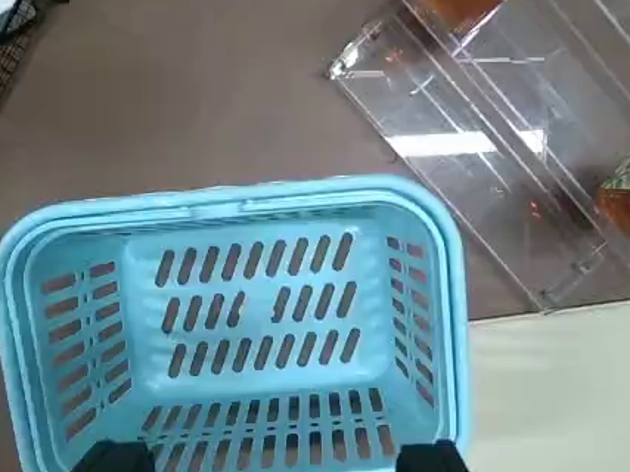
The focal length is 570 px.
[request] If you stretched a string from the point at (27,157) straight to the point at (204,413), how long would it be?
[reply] ~0.300m
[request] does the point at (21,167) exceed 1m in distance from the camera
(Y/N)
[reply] N.
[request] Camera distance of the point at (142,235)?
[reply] Approximately 0.552m.
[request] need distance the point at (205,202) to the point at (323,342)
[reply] 0.237m
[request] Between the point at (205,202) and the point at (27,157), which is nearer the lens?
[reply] It looks like the point at (205,202) is nearer.
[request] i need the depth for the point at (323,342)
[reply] 0.564m or so.
